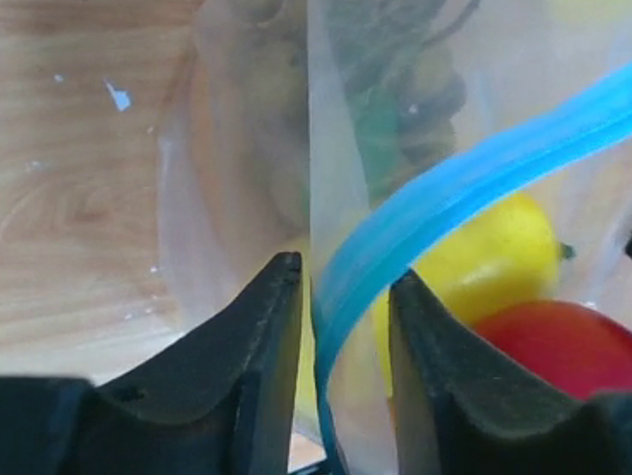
Please tell me whether the spot at (45, 240) or the spot at (566, 364) is farther from the camera.
the spot at (45, 240)

How far from the camera would you say the spot at (98, 48) is?
30.8 centimeters

Which is closer: the spot at (627, 268), the spot at (84, 62)?
the spot at (627, 268)

is the spot at (488, 282) behind the spot at (76, 184) depth-wise
True or false?
false

what is distance between the spot at (76, 184) and the spot at (627, 268)
23.9 centimeters

Quick check: how far is the spot at (488, 282) from the spot at (566, 364)?
3.6 centimeters

In the actual world, the spot at (84, 62) is how far from the spot at (45, 240)?
8.4 centimeters

